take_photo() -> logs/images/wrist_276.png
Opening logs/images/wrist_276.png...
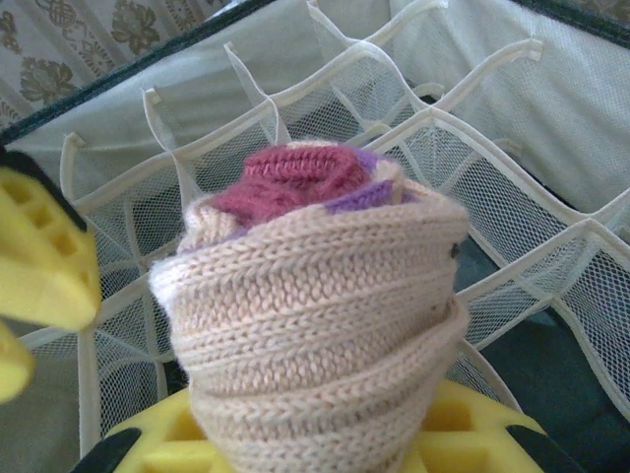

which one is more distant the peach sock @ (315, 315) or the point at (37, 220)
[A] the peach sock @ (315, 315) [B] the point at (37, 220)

[B]

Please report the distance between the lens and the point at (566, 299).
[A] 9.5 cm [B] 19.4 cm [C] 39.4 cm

[B]

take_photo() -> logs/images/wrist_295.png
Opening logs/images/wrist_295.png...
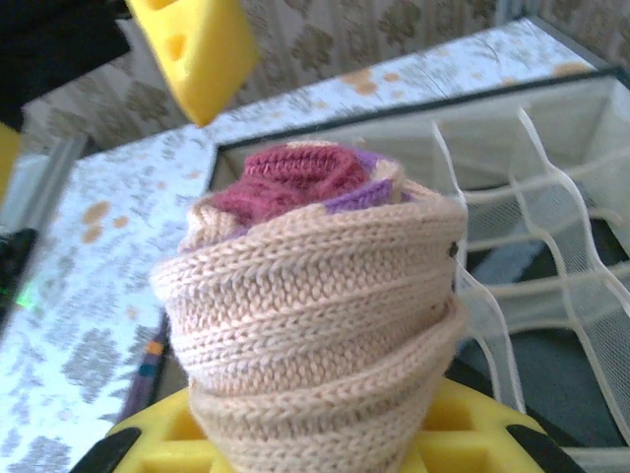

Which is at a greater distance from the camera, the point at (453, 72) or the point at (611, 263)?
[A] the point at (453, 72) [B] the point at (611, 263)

[A]

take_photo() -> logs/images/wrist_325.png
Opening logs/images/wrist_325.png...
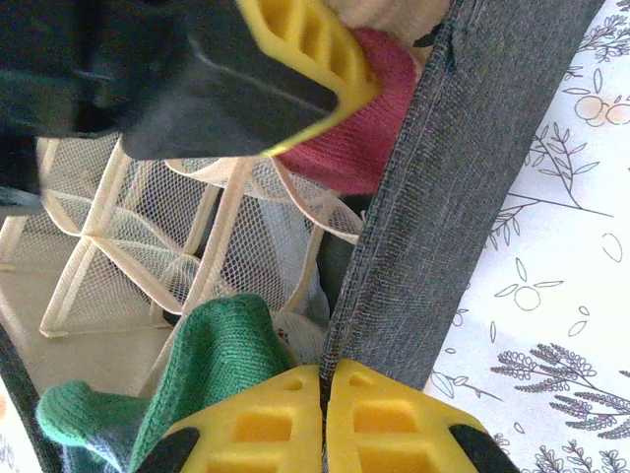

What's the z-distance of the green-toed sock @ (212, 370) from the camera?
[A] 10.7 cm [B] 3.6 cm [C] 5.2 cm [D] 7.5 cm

[A]

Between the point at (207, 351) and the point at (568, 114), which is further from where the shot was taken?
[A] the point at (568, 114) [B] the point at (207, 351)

[A]

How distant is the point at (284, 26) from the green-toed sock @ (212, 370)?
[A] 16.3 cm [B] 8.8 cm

[B]

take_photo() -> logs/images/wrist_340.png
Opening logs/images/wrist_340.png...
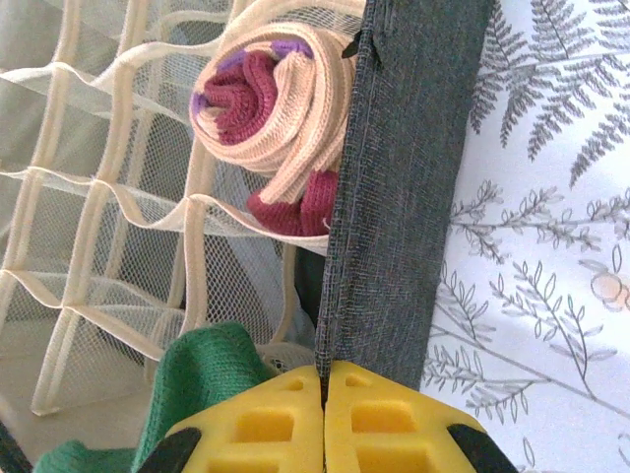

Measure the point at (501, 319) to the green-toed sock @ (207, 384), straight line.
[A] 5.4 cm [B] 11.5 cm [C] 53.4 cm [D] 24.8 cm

[B]

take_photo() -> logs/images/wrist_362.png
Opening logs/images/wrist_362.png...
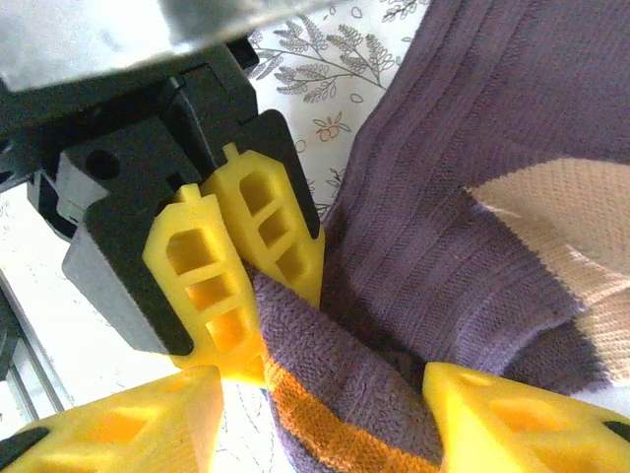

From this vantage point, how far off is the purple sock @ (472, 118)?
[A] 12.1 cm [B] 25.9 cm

[A]

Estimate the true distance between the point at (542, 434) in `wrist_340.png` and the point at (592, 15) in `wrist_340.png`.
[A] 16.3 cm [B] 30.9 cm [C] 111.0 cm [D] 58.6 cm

[A]

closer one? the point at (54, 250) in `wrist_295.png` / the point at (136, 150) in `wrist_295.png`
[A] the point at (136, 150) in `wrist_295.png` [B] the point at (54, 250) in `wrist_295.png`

[B]

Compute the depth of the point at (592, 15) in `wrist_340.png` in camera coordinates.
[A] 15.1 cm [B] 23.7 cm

[A]

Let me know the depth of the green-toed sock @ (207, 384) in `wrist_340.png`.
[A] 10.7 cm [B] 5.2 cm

[A]

